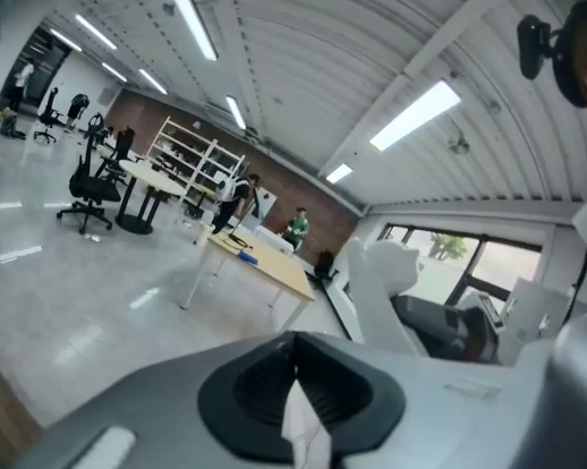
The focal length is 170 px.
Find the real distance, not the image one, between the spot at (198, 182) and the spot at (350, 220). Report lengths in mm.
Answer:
About 4186 mm.
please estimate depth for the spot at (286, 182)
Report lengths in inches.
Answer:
That's 175.3 in.
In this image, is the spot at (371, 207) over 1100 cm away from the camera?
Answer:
nope
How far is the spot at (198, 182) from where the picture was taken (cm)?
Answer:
Depth: 399.2 cm.
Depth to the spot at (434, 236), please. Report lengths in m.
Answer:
It's about 2.394 m away.
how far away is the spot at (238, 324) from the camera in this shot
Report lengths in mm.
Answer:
Looks like 1444 mm.
